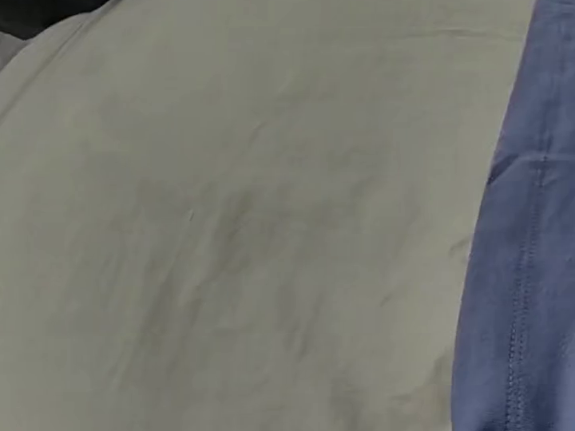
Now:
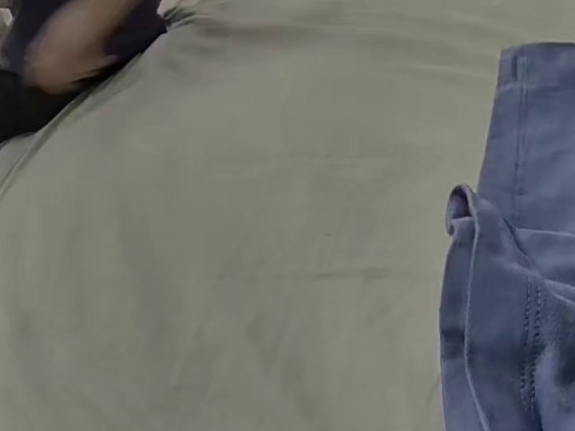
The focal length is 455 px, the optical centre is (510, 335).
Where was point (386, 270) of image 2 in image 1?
[473, 37]
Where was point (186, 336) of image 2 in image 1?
[289, 79]
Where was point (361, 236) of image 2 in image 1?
[449, 21]
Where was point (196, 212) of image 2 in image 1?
[293, 16]
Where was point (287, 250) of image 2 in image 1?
[384, 28]
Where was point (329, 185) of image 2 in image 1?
out of view
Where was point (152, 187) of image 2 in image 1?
[242, 9]
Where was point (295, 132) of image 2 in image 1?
out of view
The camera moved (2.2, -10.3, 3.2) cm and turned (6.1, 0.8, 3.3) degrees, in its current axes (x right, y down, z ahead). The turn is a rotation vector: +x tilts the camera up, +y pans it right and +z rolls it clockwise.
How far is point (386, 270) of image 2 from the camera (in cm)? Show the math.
Same point in image 1: (473, 37)
Lens distortion: too large to triangulate
Depth ~ 18.6 cm
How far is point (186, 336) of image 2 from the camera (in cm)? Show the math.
Same point in image 1: (289, 79)
Lens distortion: too large to triangulate
Depth ~ 17.0 cm
